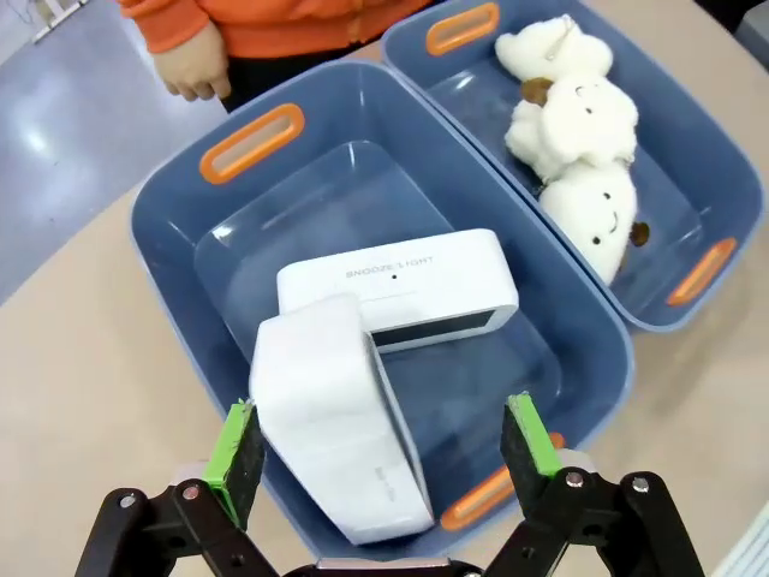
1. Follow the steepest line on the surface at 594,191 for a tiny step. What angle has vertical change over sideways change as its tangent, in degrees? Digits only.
7
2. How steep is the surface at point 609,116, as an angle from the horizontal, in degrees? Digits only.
17
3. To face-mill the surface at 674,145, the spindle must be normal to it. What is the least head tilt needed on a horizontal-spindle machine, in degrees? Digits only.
5
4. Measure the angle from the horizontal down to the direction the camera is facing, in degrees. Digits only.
73
